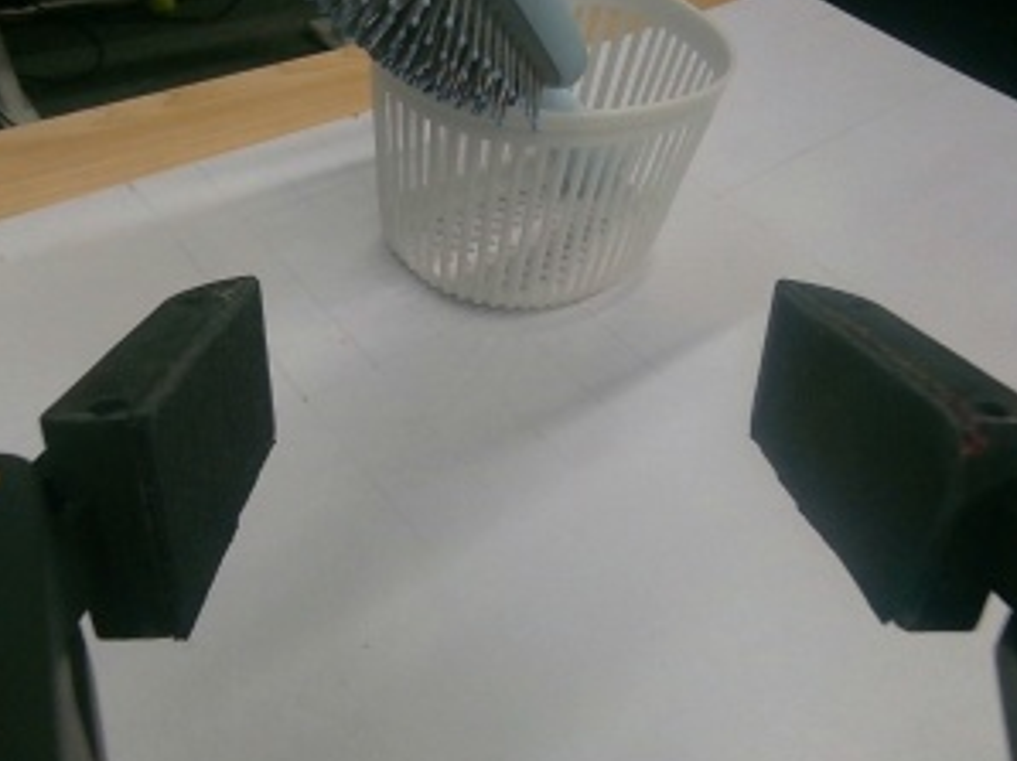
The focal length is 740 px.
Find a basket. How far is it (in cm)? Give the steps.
Position in the image: (523, 209)
Opposite edges: (385, 233), (730, 52)
Size in the image = √((730 − 385)² + (233 − 52)²) = 390 px
True size ≈ 15.2 cm
Distance from the camera = focal length × true size ÷ size in the image = 740 × 15.2 ÷ 390 = 28.8 cm
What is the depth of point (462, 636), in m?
0.22
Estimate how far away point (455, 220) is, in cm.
27.3
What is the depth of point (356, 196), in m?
0.35
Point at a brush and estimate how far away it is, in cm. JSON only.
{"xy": [469, 32], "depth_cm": 18.9}
